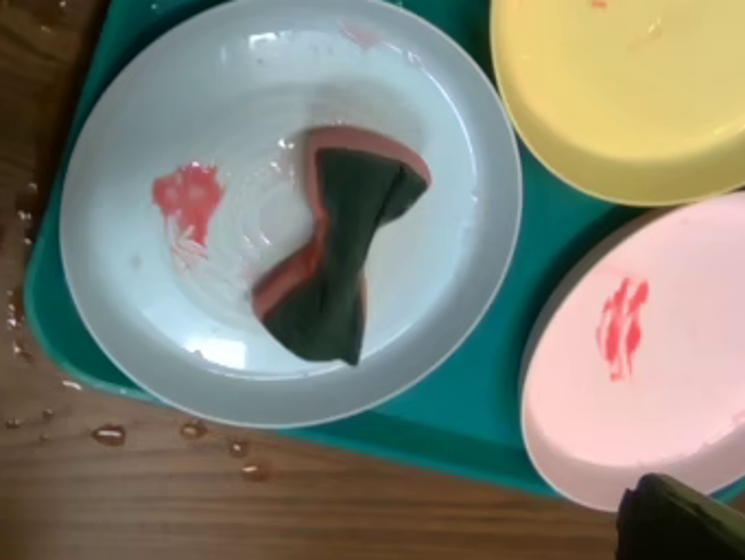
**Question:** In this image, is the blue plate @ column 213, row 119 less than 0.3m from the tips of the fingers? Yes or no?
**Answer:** yes

